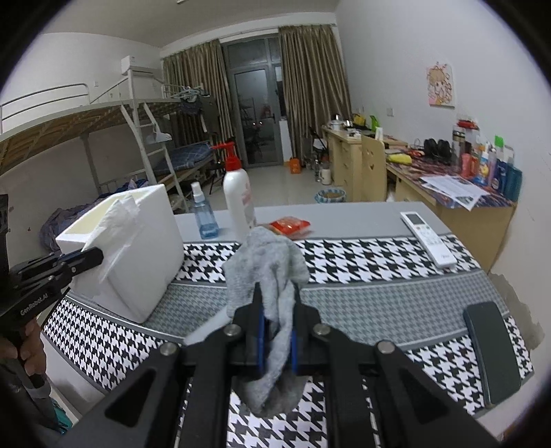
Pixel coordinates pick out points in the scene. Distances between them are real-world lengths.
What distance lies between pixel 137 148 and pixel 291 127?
8.660 feet

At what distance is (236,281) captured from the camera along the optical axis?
13.7 centimetres

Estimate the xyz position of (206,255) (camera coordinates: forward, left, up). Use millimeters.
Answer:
(413, 142, -42)

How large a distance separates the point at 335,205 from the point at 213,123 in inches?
139.06

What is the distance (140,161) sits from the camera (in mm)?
2741

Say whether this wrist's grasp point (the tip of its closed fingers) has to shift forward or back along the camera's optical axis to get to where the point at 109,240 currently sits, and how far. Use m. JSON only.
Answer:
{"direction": "forward", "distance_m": 0.036}

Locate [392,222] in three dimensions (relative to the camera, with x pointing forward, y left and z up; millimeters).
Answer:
(432, -267, 28)

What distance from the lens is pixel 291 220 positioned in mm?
437

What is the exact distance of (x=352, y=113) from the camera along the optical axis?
3.07 m

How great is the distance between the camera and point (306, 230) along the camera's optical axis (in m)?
0.43

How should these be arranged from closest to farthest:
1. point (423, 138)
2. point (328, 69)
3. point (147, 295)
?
point (147, 295)
point (423, 138)
point (328, 69)

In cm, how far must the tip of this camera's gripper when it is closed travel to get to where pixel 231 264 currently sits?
4.0

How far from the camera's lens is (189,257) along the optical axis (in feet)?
1.36

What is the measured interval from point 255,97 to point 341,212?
3794mm

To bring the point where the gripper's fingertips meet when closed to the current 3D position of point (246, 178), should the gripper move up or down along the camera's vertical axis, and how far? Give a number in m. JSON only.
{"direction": "up", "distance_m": 0.144}

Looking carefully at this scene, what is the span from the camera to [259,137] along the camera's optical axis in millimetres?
3729

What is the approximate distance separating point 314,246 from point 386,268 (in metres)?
0.14

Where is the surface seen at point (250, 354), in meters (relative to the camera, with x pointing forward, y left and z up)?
(0.068, 0.009, -0.044)

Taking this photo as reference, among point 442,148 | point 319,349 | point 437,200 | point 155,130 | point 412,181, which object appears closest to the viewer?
point 319,349

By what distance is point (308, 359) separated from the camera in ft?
0.21

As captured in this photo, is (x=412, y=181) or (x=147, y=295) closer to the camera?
(x=147, y=295)

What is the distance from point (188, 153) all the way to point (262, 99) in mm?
1660

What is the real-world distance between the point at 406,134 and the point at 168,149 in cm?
385.5

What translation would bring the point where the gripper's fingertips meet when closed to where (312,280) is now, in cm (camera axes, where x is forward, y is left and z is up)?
(19.3, -5.6, -3.5)

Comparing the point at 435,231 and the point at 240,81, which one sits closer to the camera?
the point at 435,231

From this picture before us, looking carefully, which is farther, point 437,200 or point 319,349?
point 437,200

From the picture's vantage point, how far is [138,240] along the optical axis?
0.868ft
